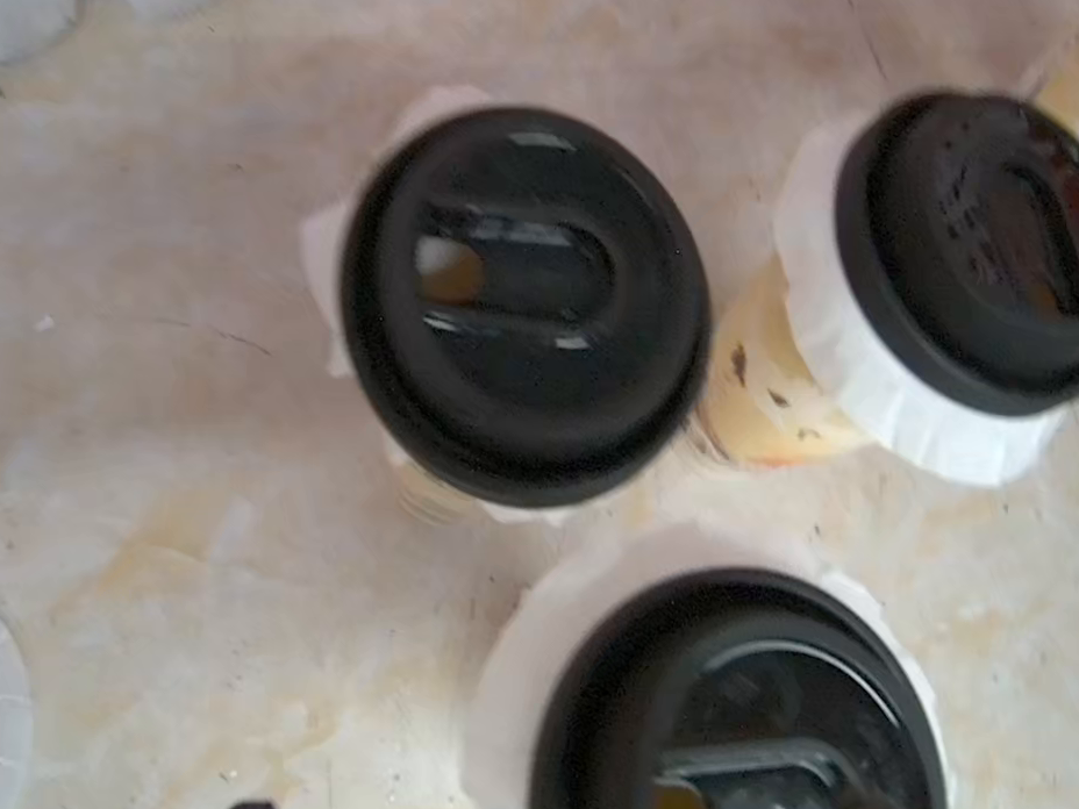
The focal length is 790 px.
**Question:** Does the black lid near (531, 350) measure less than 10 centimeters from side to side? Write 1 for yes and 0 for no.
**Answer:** 1

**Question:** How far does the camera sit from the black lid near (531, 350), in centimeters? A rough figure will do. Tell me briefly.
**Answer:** In camera coordinates, the black lid near (531, 350) has a depth of 16 centimeters.

